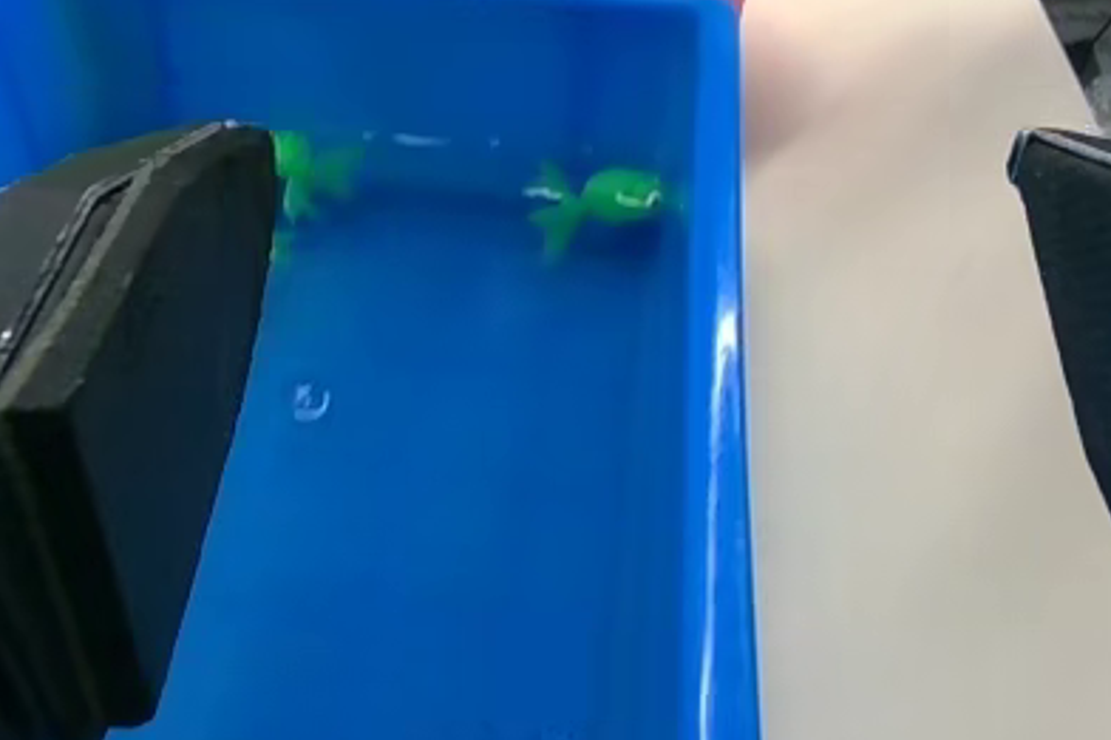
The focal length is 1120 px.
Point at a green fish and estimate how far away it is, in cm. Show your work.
Position in the image: (622, 194)
Edge pixels: (531, 219), (641, 173)
Size in the image = sqrt((641 - 531)^2 + (219 - 173)^2) = 119 px
Actual size: about 3.4 cm
Depth = focal length * actual size / size in the image = 1120 * 3.4 / 119 = 32.0 cm
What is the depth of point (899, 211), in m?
0.353
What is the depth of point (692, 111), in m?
0.259
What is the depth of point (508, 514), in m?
0.240
